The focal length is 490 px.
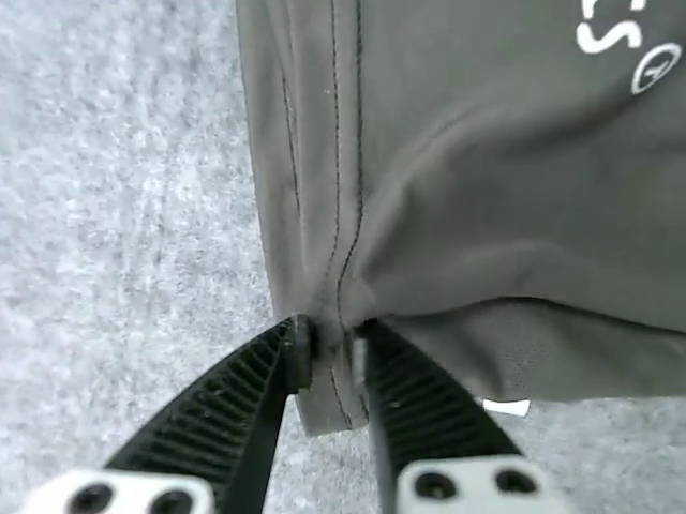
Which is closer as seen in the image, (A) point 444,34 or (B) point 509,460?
(B) point 509,460

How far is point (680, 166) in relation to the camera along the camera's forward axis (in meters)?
0.126

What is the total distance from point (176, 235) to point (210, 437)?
77 mm

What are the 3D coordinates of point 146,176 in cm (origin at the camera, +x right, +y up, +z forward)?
(-5.4, 2.2, 14.4)

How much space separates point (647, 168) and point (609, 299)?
36 millimetres

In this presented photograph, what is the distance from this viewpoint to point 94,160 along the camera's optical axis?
14.3cm

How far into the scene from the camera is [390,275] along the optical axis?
0.439ft

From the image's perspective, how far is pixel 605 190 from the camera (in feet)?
0.423

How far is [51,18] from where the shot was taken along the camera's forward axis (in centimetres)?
13.2

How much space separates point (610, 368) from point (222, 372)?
0.358 feet

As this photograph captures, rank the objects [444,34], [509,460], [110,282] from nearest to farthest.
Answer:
[509,460]
[444,34]
[110,282]

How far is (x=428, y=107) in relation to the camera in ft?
0.414

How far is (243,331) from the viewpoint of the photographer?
15.7cm

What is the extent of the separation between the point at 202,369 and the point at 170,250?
0.042 meters

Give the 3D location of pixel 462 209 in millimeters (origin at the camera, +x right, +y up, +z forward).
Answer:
(35, 11, 130)

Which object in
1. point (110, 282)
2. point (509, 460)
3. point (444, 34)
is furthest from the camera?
point (110, 282)

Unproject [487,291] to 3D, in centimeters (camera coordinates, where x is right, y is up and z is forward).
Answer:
(4.3, -1.1, 13.6)

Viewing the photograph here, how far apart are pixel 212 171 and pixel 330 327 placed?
0.057 metres

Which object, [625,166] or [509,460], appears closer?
[509,460]

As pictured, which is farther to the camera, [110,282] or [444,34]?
[110,282]

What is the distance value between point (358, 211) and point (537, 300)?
57 millimetres

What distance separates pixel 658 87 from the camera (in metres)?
0.120

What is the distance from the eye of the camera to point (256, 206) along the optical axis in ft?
0.476
